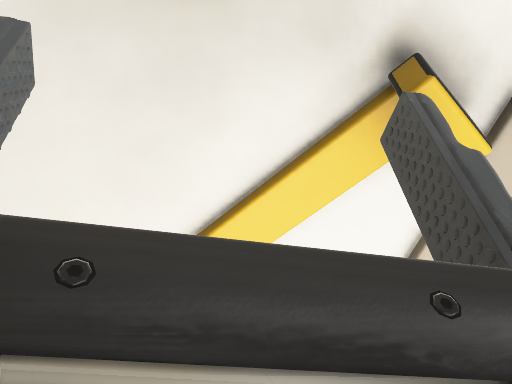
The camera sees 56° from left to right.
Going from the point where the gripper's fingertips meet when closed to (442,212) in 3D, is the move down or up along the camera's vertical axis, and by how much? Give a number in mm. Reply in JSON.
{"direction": "down", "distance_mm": 38}

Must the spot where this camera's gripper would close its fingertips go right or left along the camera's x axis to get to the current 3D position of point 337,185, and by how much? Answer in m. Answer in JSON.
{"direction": "right", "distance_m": 0.048}

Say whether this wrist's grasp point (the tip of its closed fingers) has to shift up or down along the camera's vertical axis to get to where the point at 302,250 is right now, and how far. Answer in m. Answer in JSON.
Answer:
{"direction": "down", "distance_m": 0.041}

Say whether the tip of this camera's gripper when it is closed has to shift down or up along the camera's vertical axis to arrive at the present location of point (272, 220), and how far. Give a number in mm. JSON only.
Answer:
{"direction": "down", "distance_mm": 47}

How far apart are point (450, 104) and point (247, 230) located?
0.114 meters

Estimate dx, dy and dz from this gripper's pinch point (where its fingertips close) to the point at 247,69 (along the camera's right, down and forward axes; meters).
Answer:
(0.006, -0.018, 0.047)

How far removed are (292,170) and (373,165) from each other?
0.038 meters

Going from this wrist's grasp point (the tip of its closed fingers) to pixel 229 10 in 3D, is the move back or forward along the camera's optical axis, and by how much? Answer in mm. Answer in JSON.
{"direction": "forward", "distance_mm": 31}

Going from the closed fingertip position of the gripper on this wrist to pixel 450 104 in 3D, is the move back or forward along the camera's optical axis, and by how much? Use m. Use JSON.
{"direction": "forward", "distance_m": 0.032}

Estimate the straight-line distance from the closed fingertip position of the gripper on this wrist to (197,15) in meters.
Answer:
0.048

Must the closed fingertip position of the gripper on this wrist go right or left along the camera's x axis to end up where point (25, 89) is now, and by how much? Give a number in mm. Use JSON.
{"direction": "left", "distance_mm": 55}

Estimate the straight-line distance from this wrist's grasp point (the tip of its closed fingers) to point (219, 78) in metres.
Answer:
0.051

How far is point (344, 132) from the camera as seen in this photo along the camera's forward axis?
21.1 cm

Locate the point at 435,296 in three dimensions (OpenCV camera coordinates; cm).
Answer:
(2.6, 1.5, 6.9)

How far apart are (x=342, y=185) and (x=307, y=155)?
2.5 cm

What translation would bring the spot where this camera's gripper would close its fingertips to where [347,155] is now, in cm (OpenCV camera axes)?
(5.1, 1.6, 7.0)

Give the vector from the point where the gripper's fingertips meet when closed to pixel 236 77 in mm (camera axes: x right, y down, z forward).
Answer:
(1, -15, 49)

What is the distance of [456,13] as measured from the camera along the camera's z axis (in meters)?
0.187

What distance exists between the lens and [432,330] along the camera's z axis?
65 millimetres

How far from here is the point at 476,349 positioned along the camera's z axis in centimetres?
6.4
